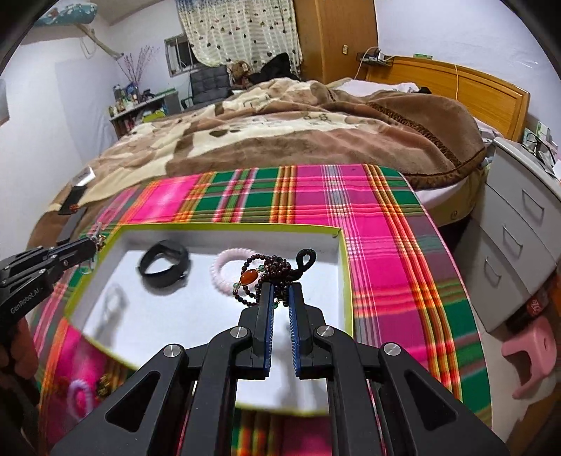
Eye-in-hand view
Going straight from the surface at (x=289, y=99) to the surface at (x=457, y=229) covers 100.3 cm.
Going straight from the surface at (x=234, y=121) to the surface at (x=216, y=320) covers 90.4 cm.
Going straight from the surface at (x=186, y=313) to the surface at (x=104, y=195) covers 64.1 cm.
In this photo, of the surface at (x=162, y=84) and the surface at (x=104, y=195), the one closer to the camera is the surface at (x=104, y=195).
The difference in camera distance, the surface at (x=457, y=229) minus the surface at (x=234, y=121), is -22.5 cm.
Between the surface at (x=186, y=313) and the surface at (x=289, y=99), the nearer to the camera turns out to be the surface at (x=186, y=313).
